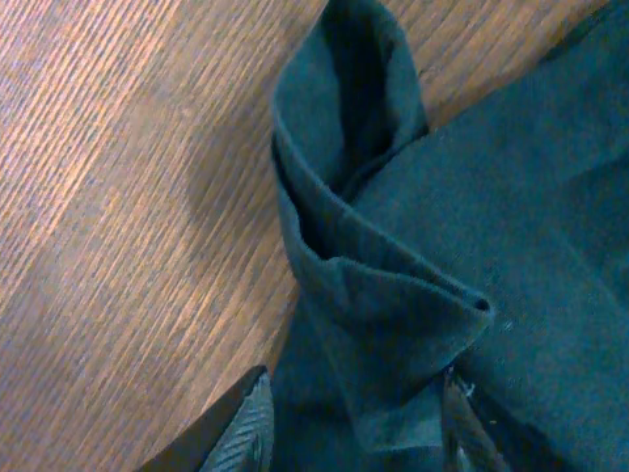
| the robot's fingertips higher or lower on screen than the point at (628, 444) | higher |
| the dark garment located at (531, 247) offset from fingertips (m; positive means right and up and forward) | [+0.049, +0.017, +0.035] |
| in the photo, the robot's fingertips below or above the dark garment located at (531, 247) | below |
